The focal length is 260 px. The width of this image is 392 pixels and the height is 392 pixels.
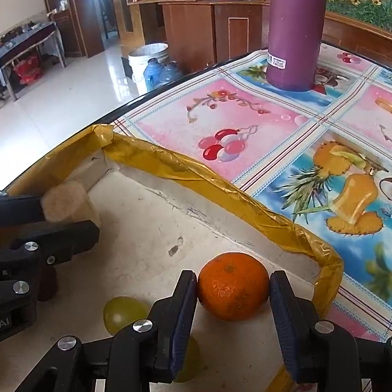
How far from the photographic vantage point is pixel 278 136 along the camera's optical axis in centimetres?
21.8

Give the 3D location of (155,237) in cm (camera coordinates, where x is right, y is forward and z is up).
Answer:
(-2.6, 16.1, -2.6)

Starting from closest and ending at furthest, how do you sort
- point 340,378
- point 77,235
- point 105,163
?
1. point 340,378
2. point 77,235
3. point 105,163

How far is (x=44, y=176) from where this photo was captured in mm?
156

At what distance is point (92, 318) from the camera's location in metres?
0.132

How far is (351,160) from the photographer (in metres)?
0.190

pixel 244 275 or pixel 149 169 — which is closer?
pixel 244 275

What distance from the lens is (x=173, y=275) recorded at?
0.475 feet

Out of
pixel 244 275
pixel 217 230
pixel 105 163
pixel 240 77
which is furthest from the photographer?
pixel 240 77

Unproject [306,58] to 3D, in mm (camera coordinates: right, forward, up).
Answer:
(118, 240, 158)

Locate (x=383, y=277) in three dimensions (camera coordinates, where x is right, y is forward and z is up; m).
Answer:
(0.116, 0.124, -0.051)

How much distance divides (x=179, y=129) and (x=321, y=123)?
0.138 meters

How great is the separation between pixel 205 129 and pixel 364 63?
0.951ft

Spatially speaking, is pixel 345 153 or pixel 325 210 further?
pixel 345 153

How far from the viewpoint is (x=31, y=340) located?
0.123 metres

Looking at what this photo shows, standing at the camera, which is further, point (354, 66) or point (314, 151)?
point (354, 66)

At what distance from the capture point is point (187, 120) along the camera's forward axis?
0.815ft

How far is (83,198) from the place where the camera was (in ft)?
0.462

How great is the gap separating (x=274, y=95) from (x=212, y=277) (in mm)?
233

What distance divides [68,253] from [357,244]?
0.569 ft

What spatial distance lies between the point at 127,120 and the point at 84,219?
13.9 cm

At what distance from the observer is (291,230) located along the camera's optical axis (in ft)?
0.380

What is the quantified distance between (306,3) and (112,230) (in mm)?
278
